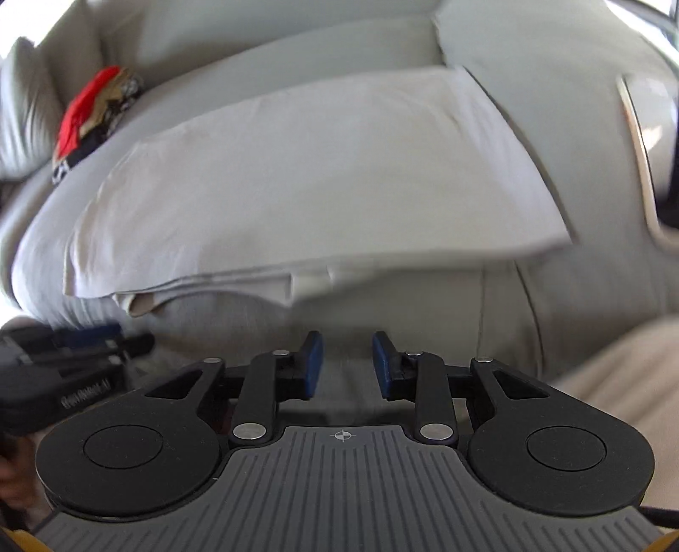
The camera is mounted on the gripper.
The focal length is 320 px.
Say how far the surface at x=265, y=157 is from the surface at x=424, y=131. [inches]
5.8 inches

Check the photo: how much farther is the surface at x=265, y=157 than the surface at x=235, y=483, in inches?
9.3 inches

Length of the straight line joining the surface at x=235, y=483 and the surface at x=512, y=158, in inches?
9.6 inches

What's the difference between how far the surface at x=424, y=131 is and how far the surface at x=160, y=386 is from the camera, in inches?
7.2 inches

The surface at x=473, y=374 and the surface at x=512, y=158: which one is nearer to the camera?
The surface at x=473, y=374

